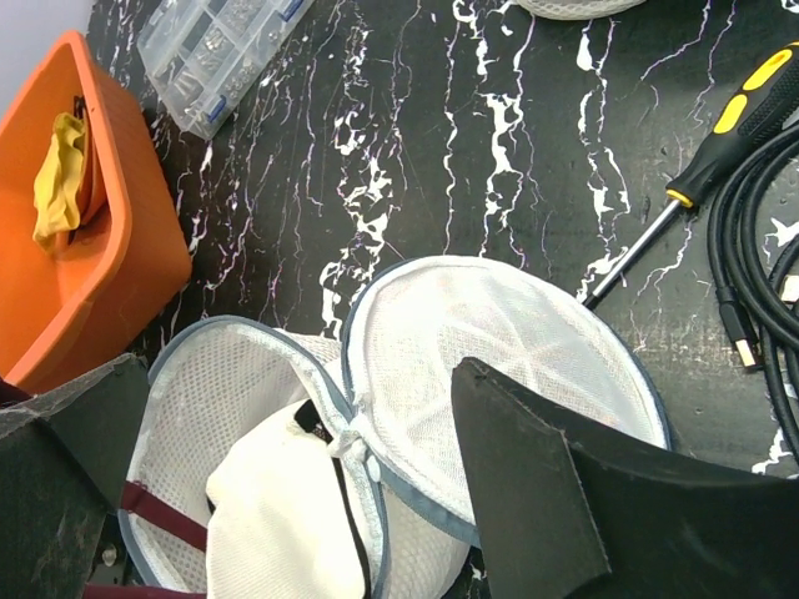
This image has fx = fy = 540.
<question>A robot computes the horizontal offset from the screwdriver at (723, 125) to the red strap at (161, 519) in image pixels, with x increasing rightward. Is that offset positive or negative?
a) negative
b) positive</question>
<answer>a</answer>
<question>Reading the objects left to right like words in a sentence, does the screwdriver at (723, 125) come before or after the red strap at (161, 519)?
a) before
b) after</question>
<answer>b</answer>
